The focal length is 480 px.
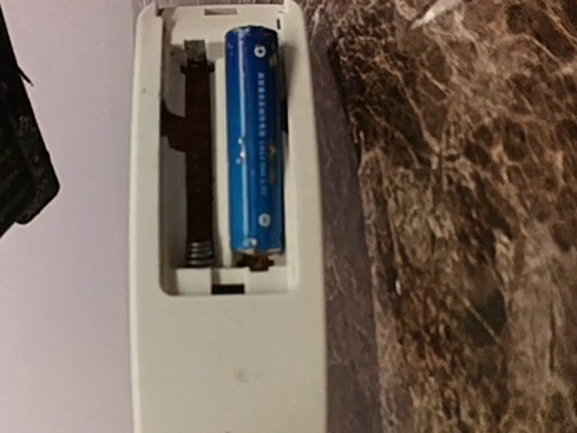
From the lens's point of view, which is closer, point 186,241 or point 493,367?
point 493,367

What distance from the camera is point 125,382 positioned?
0.541 meters

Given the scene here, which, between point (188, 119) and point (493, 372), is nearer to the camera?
point (493, 372)

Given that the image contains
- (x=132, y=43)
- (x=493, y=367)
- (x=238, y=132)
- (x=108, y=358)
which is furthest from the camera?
(x=132, y=43)

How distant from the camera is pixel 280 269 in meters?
0.084

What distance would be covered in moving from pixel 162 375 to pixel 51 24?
698 millimetres

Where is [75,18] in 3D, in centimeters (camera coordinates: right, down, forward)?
(-30.8, -30.4, 61.9)

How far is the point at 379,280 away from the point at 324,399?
0.026 m

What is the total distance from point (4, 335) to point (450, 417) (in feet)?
1.921

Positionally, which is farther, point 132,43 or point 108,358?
point 132,43

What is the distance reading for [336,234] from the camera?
0.108 meters

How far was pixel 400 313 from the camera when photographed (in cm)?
8.6

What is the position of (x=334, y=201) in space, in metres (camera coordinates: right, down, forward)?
(0.010, -0.003, 0.108)

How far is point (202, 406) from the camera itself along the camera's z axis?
0.076 m

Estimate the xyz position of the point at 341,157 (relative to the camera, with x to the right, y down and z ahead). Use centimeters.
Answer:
(1.2, -1.3, 10.4)

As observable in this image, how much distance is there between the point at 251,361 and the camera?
0.079m

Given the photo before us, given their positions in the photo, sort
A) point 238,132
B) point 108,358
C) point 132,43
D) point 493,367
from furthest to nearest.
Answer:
1. point 132,43
2. point 108,358
3. point 238,132
4. point 493,367

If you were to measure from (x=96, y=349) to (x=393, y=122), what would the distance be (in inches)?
21.72

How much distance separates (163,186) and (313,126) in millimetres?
30

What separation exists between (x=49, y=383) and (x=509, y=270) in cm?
59.0

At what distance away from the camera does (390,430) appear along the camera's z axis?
8.9 cm

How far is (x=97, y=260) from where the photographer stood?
56.1 centimetres

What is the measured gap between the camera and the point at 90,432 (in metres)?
0.514
